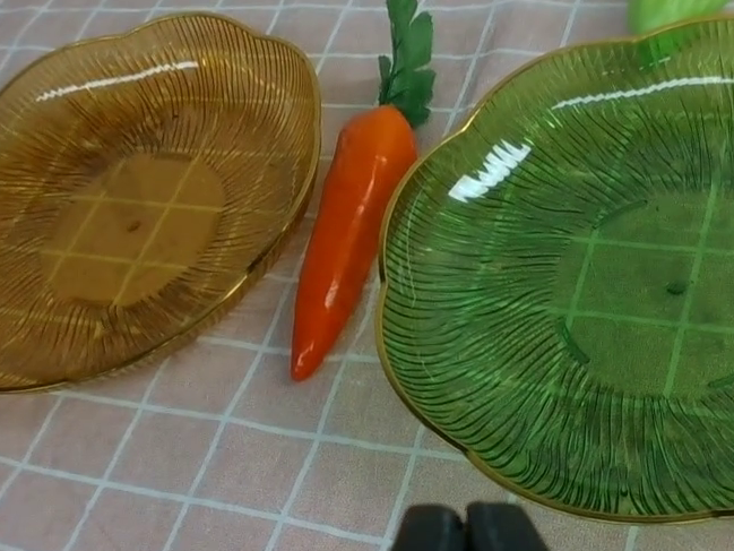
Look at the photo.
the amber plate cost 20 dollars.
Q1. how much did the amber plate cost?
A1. the amber plate cost 20 dollars.

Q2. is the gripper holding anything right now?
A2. no, it doesn't look like it's holding anything.

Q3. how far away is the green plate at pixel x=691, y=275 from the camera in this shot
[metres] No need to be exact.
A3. About 0.43 m.

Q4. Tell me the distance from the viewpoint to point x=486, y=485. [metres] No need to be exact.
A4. About 0.41 m.

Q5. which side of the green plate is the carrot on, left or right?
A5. left

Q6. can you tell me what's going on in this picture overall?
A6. there are two shiny see-through plates with wavy gold rims, one amber and one green, plus an orange carrot with a leafy top. they're all lying on a pinkish cloth with a pale grid pattern. a bit of something light green pokes in at the top edge.

